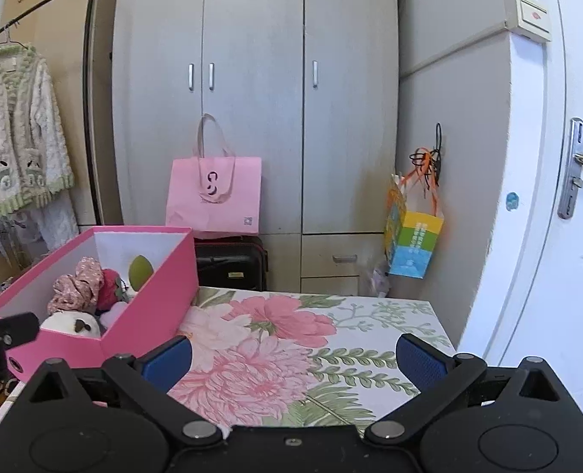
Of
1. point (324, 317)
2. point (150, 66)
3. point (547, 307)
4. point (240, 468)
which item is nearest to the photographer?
point (240, 468)

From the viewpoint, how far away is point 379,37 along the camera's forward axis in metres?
0.960

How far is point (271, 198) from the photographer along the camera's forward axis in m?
1.150

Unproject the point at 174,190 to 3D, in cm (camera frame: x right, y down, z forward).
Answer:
(-38.8, -15.7, 100.9)

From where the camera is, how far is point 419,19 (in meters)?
0.841

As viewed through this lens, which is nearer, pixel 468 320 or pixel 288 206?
pixel 468 320

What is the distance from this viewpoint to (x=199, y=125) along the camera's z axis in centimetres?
103.6

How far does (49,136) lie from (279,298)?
113.7 cm

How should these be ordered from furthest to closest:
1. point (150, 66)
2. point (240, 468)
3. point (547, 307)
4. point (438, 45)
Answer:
point (150, 66)
point (438, 45)
point (547, 307)
point (240, 468)

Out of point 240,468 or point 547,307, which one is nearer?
point 240,468

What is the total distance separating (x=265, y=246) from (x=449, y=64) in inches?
35.31

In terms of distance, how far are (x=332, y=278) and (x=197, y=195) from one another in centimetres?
62.8

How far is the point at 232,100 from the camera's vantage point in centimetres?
101.7

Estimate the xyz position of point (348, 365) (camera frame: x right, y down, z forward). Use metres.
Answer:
(0.070, 0.155, 0.359)

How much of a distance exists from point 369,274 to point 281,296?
772mm

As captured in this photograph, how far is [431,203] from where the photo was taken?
790 mm

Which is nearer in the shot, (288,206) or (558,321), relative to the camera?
(558,321)

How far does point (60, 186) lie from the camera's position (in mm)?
1003

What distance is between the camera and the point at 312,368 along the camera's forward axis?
35.6 cm

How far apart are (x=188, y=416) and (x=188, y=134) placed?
1.117 m

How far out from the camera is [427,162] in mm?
772

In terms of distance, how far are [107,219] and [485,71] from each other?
1452mm

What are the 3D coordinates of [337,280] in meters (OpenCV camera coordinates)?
(0.189, 0.179, 1.292)
